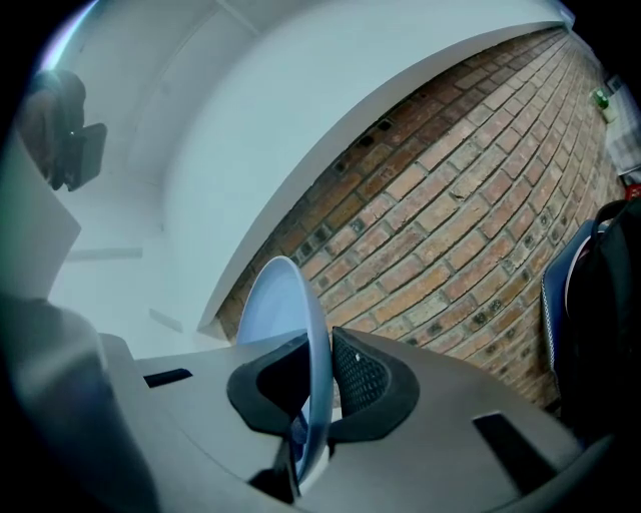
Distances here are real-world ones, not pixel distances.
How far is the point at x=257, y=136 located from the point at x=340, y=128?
Roughly 253 millimetres

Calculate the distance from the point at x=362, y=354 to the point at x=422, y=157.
Roughly 467 millimetres

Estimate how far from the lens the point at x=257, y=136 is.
Roughly 362 millimetres

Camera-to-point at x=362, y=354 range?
Roughly 71 millimetres

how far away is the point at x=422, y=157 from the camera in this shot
Roughly 319 millimetres

